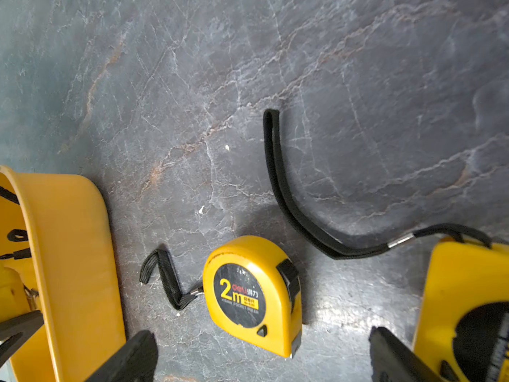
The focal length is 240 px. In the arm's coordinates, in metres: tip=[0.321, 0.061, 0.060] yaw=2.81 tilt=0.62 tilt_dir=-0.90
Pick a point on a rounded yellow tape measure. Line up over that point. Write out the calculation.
Rounded yellow tape measure: pixel (252, 286)
Spot straight below the gripper: (298, 306)
Offset right in the image: about -0.023 m
Offset up in the image: about 0.008 m
Image right, in the arm's axes = (cos(yaw), sin(yaw)) = (cos(2.81), sin(2.81)) = (-0.946, 0.326)
Image up, in the arm's axes = (-sin(yaw), cos(yaw)) = (-0.326, -0.946)
Move = offset right * image right + offset up * image up = -0.023 * (-0.946, 0.326) + 0.008 * (-0.326, -0.946) = (0.019, -0.015) m
Goal = tip + move = (0.321, 0.061) + (0.019, -0.015) = (0.340, 0.046) m
Length of the move = sqrt(0.019^2 + (-0.015)^2) = 0.024 m
Lined up to begin with (within 0.02 m)? 0.024 >= 0.02, so no
